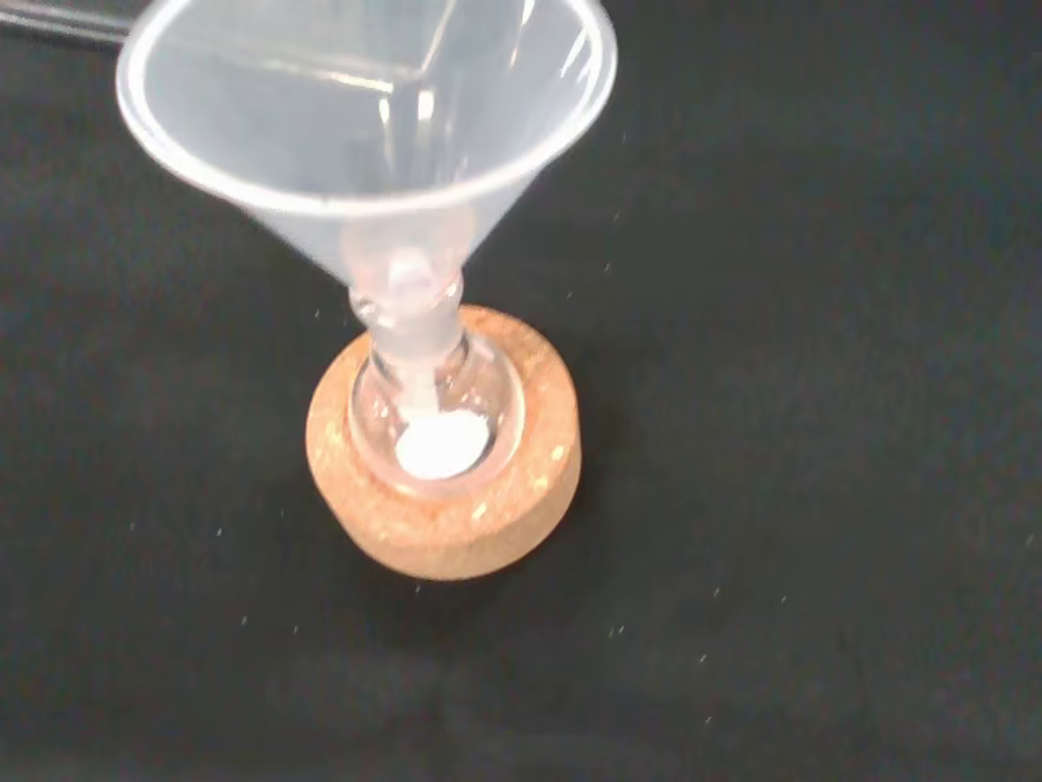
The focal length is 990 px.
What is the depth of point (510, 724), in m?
0.268
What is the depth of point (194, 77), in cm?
19.3
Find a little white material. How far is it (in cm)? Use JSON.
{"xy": [440, 443], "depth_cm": 27.2}
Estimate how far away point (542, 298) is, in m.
0.339
